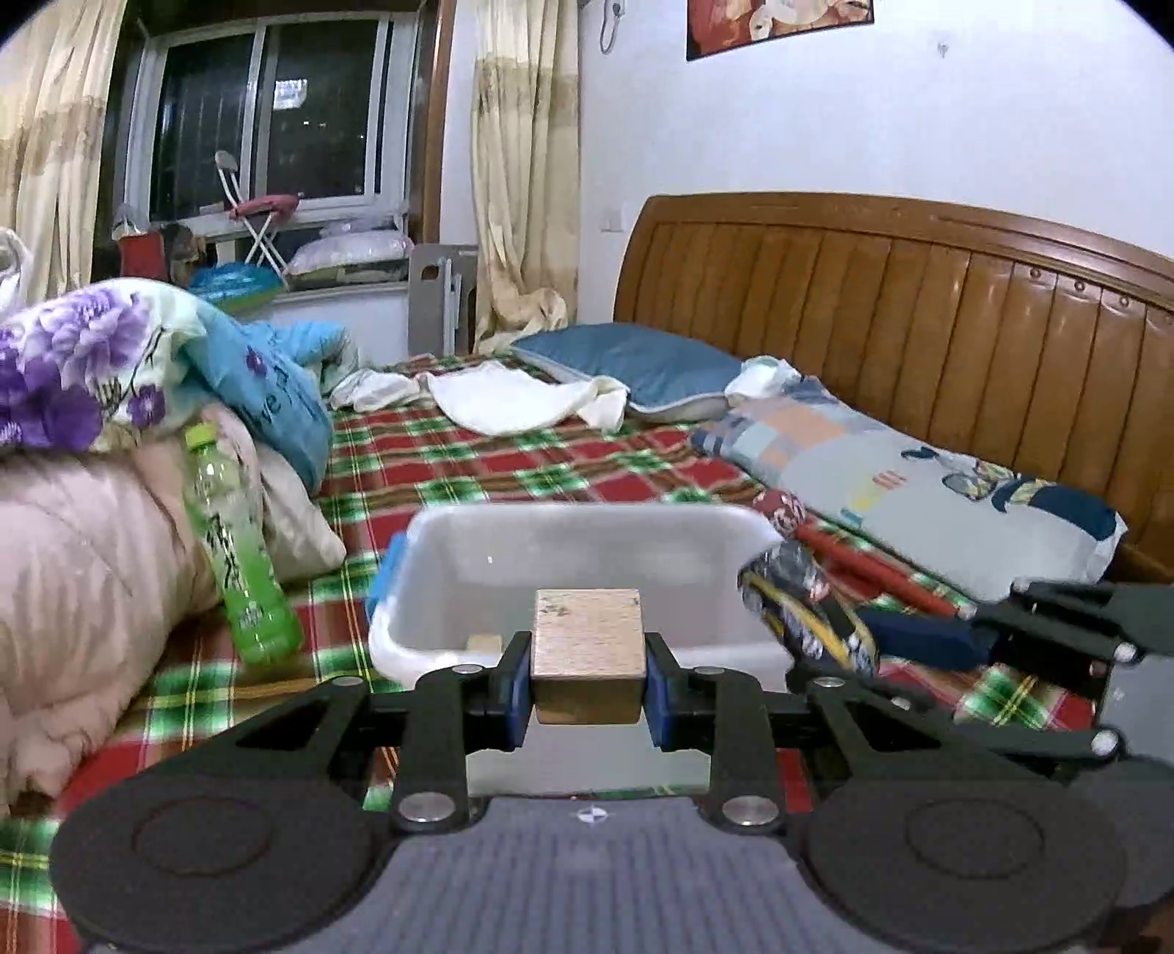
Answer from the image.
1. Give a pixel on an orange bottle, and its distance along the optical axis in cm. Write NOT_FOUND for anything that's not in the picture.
NOT_FOUND
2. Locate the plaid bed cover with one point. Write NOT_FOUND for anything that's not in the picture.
<456, 456>
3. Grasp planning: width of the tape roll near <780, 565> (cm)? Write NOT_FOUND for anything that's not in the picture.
NOT_FOUND
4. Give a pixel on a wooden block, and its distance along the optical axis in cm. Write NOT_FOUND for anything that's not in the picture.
<588, 654>, 12.8 cm
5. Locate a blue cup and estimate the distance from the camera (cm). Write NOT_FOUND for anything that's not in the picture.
NOT_FOUND
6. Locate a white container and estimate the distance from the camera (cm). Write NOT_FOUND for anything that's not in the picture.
<434, 588>, 38.0 cm
